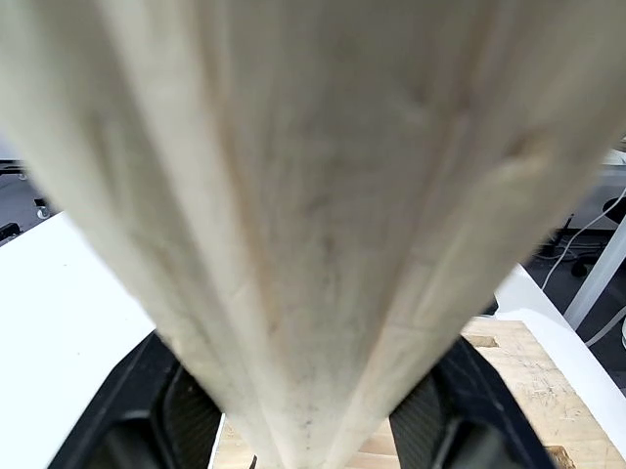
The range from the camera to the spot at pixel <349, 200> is 3.7 cm.
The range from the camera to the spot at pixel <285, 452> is 7.7 cm.
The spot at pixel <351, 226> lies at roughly 3.9 cm from the camera.
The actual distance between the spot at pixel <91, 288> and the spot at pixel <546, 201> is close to 41.4 cm.
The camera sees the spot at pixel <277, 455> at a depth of 7.9 cm.
